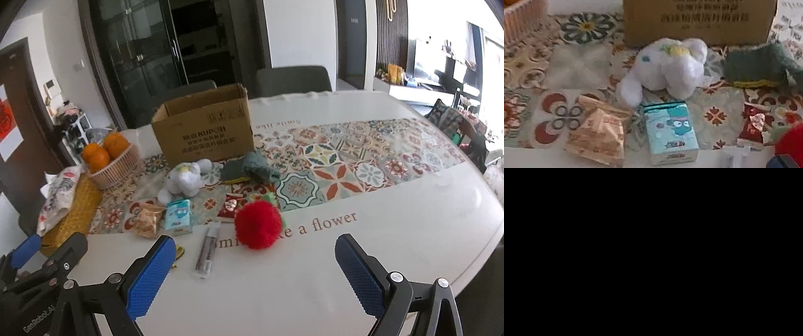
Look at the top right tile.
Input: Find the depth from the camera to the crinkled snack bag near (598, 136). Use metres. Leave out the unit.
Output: 0.338
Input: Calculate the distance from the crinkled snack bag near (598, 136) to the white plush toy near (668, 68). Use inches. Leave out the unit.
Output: 4.6
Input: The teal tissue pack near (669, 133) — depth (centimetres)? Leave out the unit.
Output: 33.6
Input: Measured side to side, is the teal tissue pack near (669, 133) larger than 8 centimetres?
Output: no
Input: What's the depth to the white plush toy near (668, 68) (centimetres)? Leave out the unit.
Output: 38.0
